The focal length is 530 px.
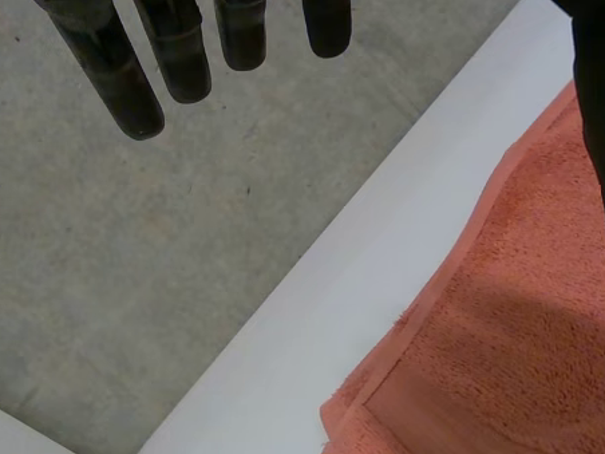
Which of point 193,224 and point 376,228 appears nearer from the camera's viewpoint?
point 376,228

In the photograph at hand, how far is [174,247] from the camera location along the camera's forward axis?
61.5cm

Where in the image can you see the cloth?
(546,435)

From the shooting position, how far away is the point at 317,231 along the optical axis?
0.644 m

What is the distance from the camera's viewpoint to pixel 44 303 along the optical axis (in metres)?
0.594

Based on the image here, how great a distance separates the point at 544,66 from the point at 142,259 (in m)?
0.457

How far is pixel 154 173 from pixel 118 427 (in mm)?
302

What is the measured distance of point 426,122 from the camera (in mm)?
614

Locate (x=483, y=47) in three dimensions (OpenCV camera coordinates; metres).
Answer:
(0.222, -0.220, 0.638)

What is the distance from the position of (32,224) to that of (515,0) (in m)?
0.636

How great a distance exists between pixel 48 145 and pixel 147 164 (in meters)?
0.100

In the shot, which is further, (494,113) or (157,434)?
(157,434)

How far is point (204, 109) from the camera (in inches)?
23.84

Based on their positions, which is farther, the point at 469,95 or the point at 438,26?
the point at 438,26

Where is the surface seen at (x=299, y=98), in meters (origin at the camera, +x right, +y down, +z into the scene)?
(-0.003, -0.150, 0.625)

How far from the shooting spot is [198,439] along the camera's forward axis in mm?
501

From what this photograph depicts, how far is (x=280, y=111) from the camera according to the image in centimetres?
62.3

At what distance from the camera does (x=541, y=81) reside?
0.422 metres
